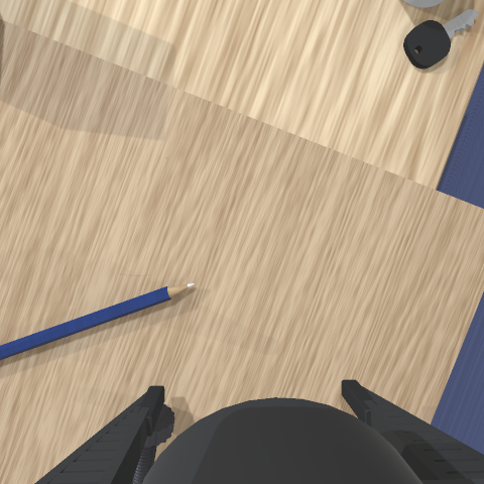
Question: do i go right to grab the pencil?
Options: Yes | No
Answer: No

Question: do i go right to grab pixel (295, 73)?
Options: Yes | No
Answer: Yes

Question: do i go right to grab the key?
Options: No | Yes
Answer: Yes

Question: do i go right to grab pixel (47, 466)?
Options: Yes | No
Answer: No

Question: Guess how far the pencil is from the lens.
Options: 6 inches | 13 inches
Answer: 6 inches

